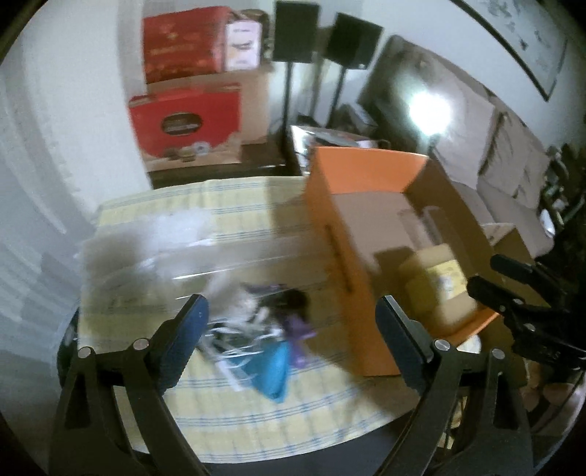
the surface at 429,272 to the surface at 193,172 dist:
62.5 cm
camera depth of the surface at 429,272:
24.2 cm
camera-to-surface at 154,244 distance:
21.7 cm
